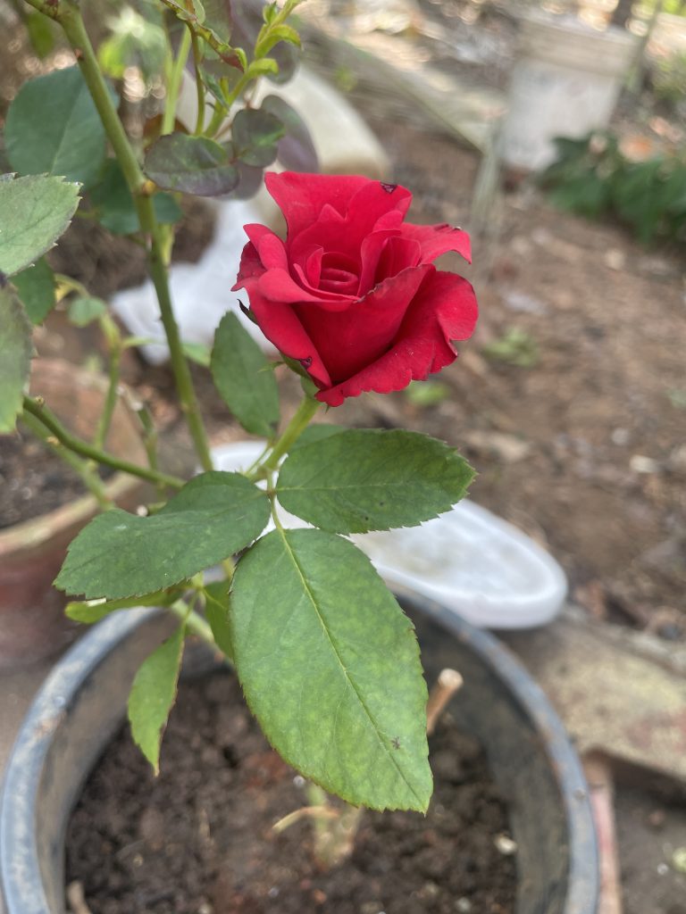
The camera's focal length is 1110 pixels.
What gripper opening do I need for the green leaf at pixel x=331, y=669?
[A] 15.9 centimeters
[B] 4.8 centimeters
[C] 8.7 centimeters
B
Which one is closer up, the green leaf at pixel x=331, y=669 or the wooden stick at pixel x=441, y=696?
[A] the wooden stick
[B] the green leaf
B
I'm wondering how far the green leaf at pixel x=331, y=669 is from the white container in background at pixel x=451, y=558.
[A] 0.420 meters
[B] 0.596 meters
A
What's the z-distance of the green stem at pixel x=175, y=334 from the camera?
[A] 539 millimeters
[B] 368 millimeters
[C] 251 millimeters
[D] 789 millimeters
B
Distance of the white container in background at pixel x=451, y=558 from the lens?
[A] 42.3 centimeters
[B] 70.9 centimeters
B
